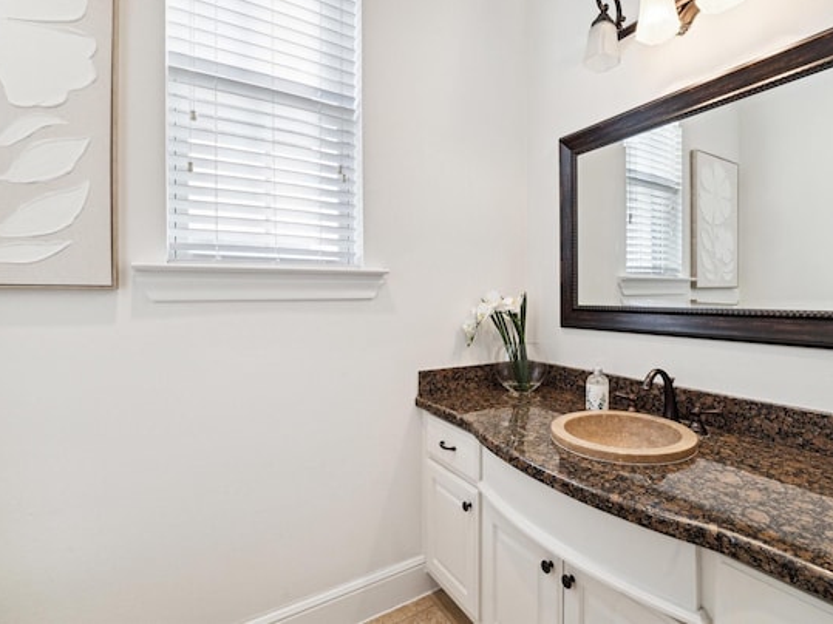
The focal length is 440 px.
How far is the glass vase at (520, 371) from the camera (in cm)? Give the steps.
Endpoints: (495, 373), (546, 373)
True size ~ 21.5 cm
Size in the image = 546 - 495 = 51 px
Distance from the camera = focal length * true size / size in the image = 440 * 21.5 / 51 = 185.5 cm
